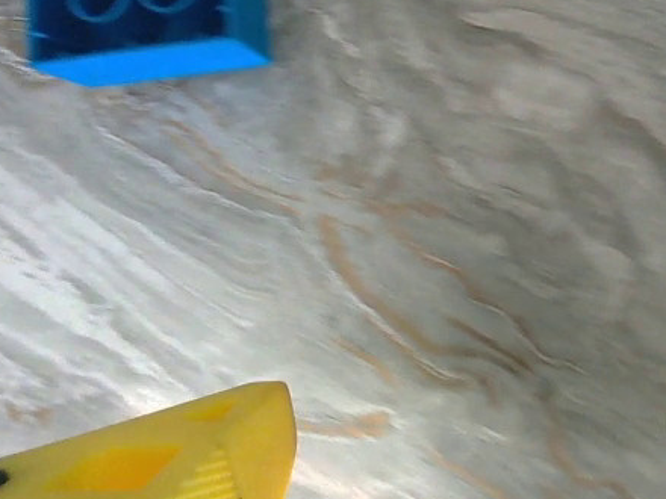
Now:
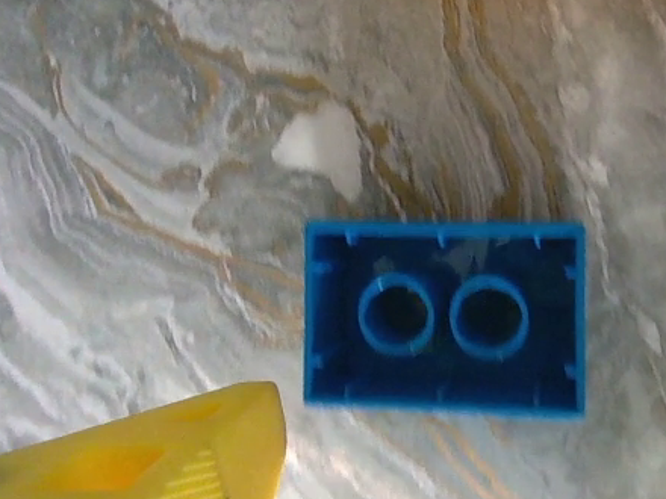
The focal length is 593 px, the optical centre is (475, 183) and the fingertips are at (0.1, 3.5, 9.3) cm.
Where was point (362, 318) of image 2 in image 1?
[70, 0]
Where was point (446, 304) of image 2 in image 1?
out of view
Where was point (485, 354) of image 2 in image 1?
[164, 10]
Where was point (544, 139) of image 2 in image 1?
out of view
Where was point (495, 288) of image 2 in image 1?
out of view
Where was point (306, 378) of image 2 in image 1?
[30, 47]
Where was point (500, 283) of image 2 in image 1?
out of view
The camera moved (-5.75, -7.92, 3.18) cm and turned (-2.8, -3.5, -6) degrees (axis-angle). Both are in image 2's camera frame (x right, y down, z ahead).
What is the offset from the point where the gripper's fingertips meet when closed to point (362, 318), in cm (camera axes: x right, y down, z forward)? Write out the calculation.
Match in image 1: (70, 0)
Lens distortion: small
Corrected for the turn = (70, 0) rotated by (2.8, 3.5, 6) degrees = (136, -64)
Disparity in y = -64 - 318 = -382 px
Pixels from centre = -64 - 183 = -247 px
Depth = (focal length × move down - pixels from centre × move ahead) / disparity = (593 × (-7.92) - (-247) × 3.18) / (-382) = (-4696.56 - (-785.46)) / (-382) = -3911.1 / (-382) = 10.2 cm
Right of the camera = (x - centre x) × depth / focal length = (362 - 475) × 10.2 / 593 = -1.9 cm
Down from the camera = (y - centre y) × depth / focal length = (318 - 183) × 10.2 / 593 = 2.3 cm
From the fingertips = (right, down, depth) - fingertips = (-1.9, 2.3, 10.2) - (0.1, 3.5, 9.3) = (-2.0, -1.2, 0.9) cm
Between the fingers? maybe
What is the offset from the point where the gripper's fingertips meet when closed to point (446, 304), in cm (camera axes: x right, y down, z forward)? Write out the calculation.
Match in image 1: out of view, so can't triangulate
Depth ≈ 10.4 cm
Right of the camera = (x - centre x) × depth / focal length = (446 - 475) × 10.4 / 593 = -0.5 cm
Down from the camera = (y - centre y) × depth / focal length = (304 - 183) × 10.4 / 593 = 2.1 cm
From the fingertips = (right, down, depth) - fingertips = (-0.5, 2.1, 10.4) - (0.1, 3.5, 9.3) = (-0.6, -1.4, 1.1) cm
Between the fingers? no
